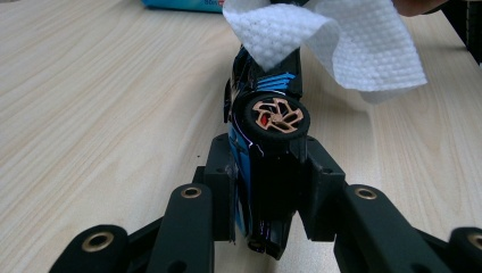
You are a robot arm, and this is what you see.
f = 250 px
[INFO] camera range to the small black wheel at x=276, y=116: 7.2 centimetres.
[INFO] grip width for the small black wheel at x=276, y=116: 1.9 centimetres.
